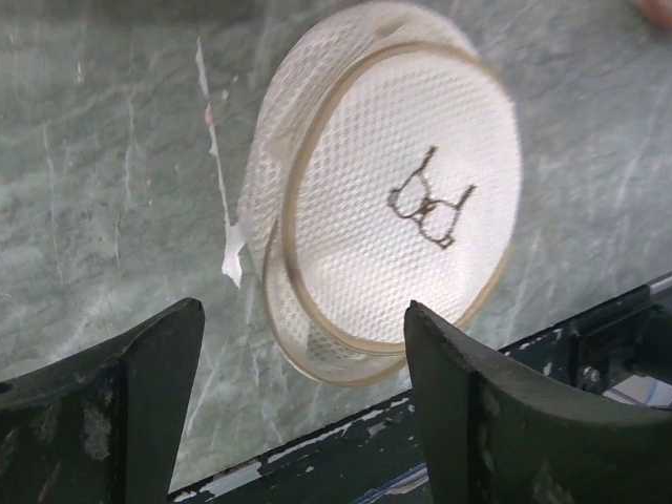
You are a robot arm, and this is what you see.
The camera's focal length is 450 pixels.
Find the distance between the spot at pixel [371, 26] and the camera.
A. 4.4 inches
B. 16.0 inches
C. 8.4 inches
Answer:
C.
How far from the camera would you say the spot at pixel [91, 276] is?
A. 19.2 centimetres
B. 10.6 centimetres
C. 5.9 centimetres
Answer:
A.
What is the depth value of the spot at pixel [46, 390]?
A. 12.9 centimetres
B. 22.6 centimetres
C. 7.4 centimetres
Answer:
C.
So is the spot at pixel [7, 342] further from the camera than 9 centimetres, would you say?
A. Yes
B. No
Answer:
A.
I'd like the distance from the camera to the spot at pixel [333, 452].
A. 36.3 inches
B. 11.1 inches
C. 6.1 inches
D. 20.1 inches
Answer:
B.
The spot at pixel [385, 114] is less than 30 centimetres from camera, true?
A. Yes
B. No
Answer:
A.
